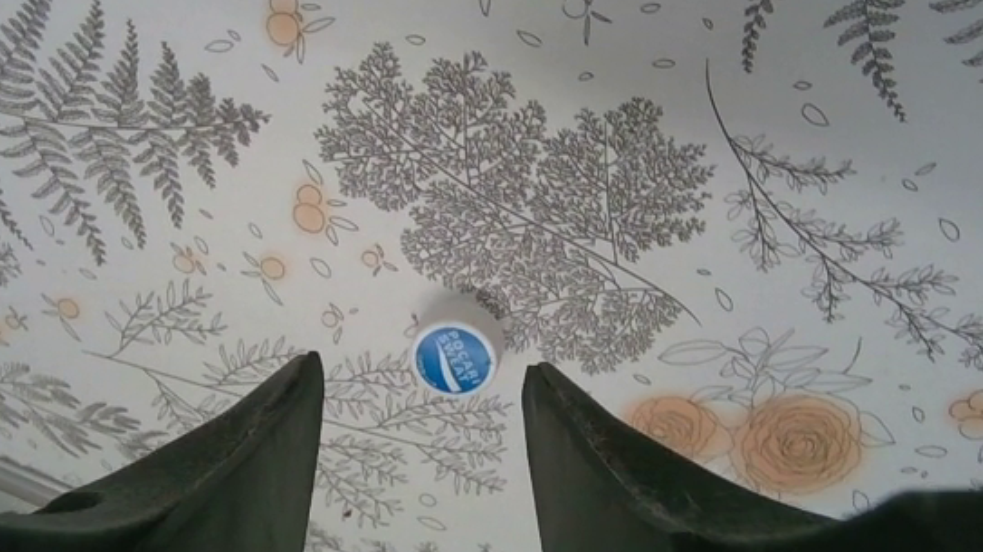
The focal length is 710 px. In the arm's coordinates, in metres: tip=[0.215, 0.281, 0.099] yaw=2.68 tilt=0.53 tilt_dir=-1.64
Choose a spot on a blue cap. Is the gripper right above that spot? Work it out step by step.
Blue cap: pixel (453, 357)
Going straight down, the gripper lands at: (484, 239)
Gap right in the picture: about -0.008 m
Gap up in the picture: about -0.036 m
Picture right, in the arm's axes = (cos(yaw), sin(yaw)) = (cos(2.68), sin(2.68)) = (-0.895, 0.445)
Picture up, in the arm's axes = (-sin(yaw), cos(yaw)) = (-0.445, -0.895)
Move = gap right * picture right + gap up * picture up = -0.008 * (-0.895, 0.445) + (-0.036) * (-0.445, -0.895) = (0.023, 0.029) m
New position = tip + move = (0.215, 0.281) + (0.023, 0.029) = (0.238, 0.310) m
Length of the move = sqrt(0.023^2 + 0.029^2) = 0.037 m
Lined up (within 0.02 m)? 0.037 >= 0.02, so no
